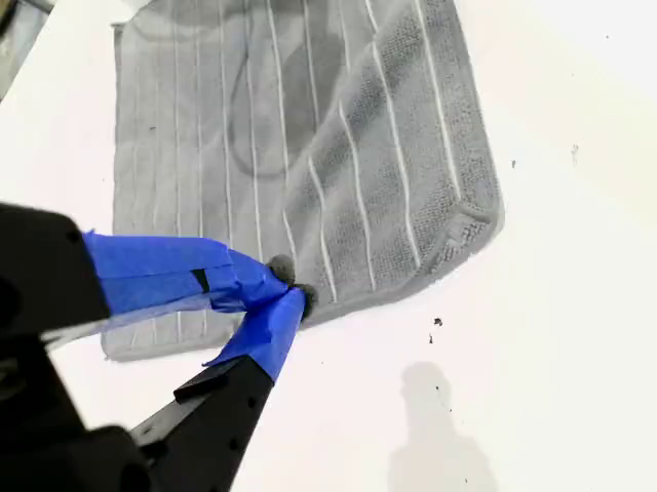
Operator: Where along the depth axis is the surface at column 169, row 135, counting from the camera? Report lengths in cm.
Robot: Close to 34.4 centimetres.
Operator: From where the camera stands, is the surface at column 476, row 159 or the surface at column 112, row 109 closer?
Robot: Pretty sure it's the surface at column 476, row 159.
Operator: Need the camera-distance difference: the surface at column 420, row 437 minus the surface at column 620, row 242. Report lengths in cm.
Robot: Approximately 3.3 centimetres.
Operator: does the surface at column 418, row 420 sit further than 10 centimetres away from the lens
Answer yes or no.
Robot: Yes.
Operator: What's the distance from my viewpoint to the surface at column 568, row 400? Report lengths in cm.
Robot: Its depth is about 16.8 centimetres.
